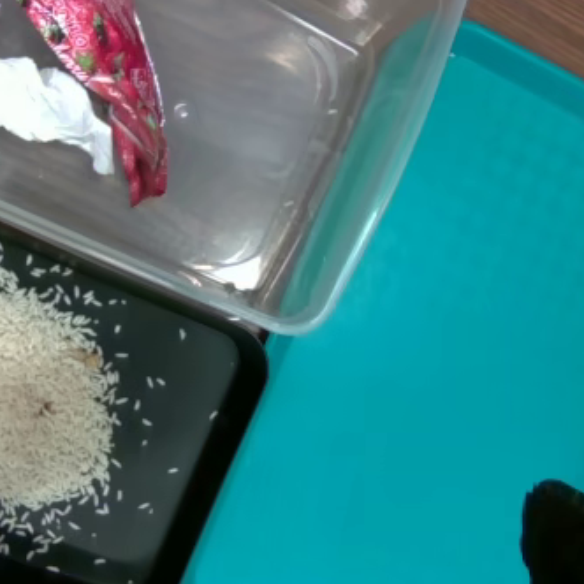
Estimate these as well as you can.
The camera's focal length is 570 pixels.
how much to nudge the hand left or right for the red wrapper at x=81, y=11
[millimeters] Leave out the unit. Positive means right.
-86
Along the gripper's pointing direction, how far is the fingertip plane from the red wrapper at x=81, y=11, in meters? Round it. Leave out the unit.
0.24
